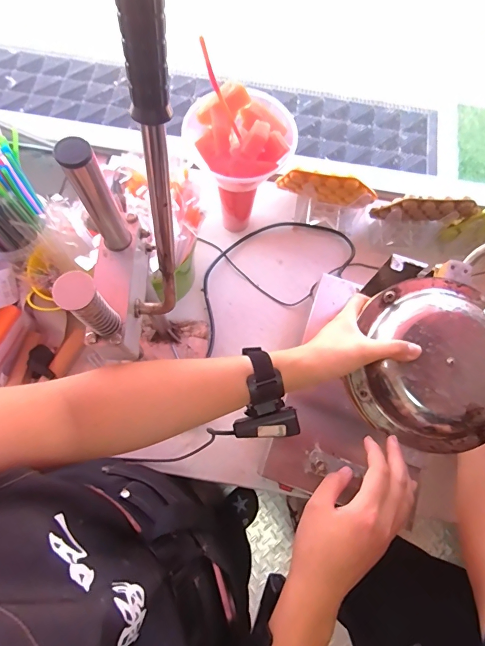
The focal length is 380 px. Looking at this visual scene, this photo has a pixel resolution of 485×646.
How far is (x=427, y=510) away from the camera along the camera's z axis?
2.010 feet

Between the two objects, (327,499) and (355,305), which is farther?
(355,305)

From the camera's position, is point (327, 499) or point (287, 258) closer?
point (327, 499)

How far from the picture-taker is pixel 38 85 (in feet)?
6.838

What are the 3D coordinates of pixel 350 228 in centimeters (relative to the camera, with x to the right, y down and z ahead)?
(21.8, -19.1, 77.3)

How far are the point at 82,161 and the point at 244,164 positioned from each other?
1.069 feet

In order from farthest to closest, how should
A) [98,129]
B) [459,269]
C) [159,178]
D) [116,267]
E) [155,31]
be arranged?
[98,129] > [459,269] > [116,267] > [159,178] > [155,31]

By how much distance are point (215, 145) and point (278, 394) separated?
37.1 centimetres

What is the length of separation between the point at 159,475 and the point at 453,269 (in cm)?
52.1

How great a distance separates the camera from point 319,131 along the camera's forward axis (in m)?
2.109

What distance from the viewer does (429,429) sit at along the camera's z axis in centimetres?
41.3

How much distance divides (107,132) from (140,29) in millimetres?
779

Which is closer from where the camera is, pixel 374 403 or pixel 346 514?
pixel 346 514

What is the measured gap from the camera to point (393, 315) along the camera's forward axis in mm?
431

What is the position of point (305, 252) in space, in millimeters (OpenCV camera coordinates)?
(123, -138, 753)

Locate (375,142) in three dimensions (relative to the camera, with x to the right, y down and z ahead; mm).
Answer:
(732, -995, 2109)

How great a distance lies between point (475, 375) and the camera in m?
0.397

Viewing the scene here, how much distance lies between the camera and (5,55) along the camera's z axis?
2.094m

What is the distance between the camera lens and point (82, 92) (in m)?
2.129

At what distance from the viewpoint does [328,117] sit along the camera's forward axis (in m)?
2.105

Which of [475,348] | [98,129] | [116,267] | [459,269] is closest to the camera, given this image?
[116,267]

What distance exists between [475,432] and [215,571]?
340 millimetres

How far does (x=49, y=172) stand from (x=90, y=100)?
1705mm
